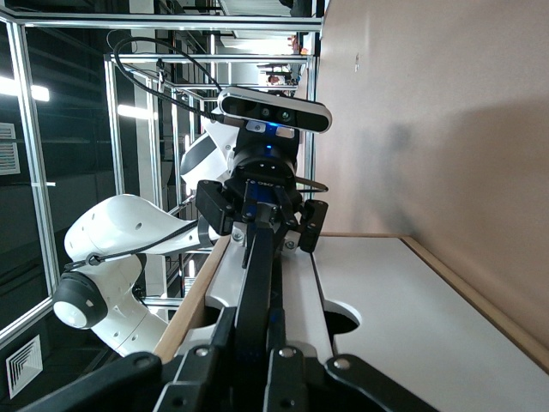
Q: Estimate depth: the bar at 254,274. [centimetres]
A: 17.6 centimetres
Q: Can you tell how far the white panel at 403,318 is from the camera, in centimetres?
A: 18.8 centimetres
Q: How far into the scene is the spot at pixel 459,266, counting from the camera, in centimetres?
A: 26.4 centimetres
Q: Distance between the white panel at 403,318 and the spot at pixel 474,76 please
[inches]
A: 7.4 inches
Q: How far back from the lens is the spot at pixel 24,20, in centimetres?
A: 122.8 centimetres
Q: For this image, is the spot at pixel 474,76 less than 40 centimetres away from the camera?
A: yep
